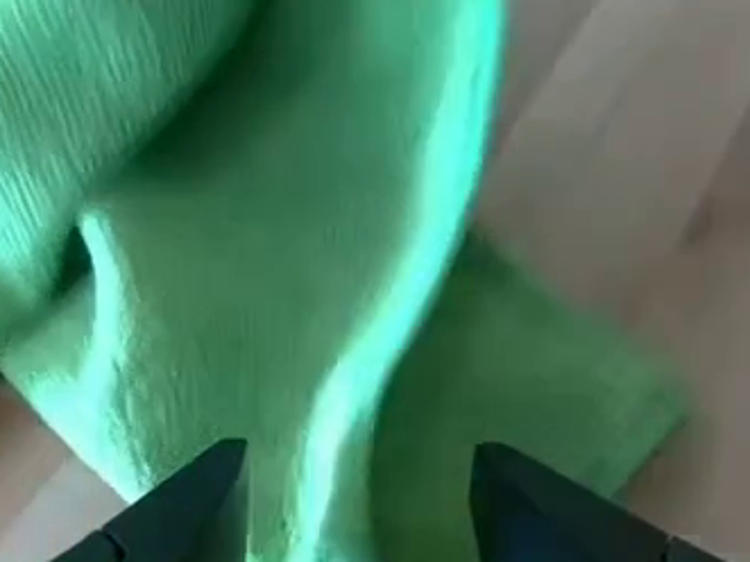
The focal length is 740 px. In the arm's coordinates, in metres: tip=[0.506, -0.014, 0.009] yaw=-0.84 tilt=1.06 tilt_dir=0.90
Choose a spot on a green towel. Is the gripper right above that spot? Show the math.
Green towel: pixel (168, 150)
Going straight down, the gripper lands at: (397, 524)
Offset right in the image ≈ -0.043 m
Offset up in the image ≈ 0.092 m
Image right, in the arm's axes = (cos(yaw), sin(yaw)) = (cos(-0.84), sin(-0.84)) = (0.667, -0.745)
Image up, in the arm's axes = (-sin(yaw), cos(yaw)) = (0.745, 0.667)
Move = offset right × image right + offset up × image up = -0.043 × (0.667, -0.745) + 0.092 × (0.745, 0.667) = (0.040, 0.093) m
New position = tip + move = (0.506, -0.014) + (0.040, 0.093) = (0.546, 0.079) m
Distance to move = √(0.040² + 0.093²) = 0.101 m
Lined up (within 0.02 m)? 0.101 ≥ 0.02, so no
